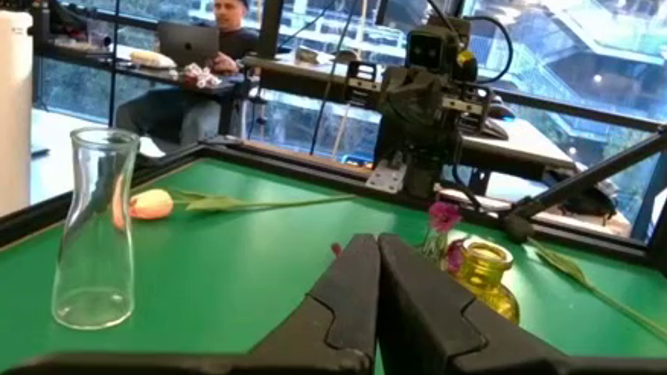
Seen from the camera, the surface at (255, 119) lies further off than the surface at (660, 293) by about 2.05 meters.
